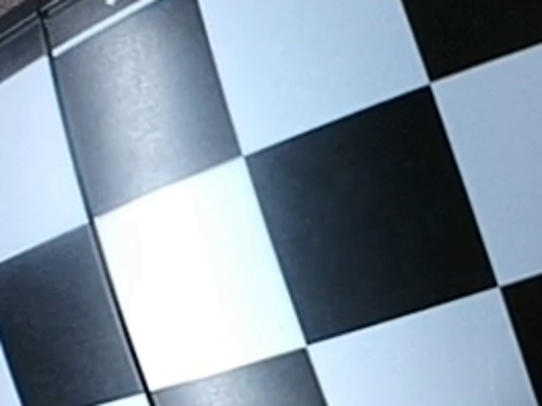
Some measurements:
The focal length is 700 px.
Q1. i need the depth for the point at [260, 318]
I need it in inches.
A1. About 4.4 in.

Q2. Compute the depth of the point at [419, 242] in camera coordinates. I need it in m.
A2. About 0.101 m from the camera.

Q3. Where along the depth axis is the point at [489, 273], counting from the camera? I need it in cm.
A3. About 9.7 cm from the camera.

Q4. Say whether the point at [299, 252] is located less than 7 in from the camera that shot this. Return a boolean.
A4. True

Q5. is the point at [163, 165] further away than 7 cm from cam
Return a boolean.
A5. True

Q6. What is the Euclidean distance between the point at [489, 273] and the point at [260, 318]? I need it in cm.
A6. Around 3.7 cm.

